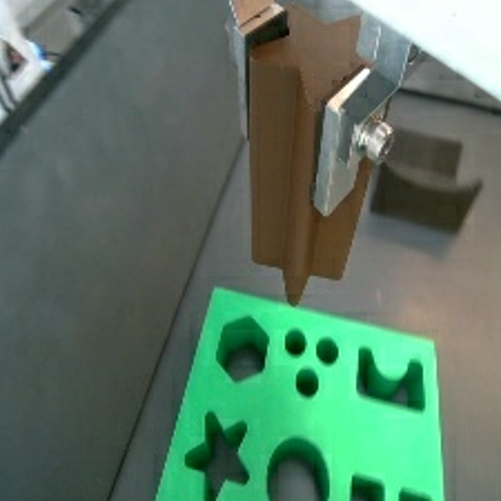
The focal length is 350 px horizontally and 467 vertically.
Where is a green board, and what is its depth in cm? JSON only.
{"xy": [357, 404], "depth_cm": 31.7}
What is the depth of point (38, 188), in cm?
32.6
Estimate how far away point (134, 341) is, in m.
0.366
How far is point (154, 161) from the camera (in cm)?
42.5
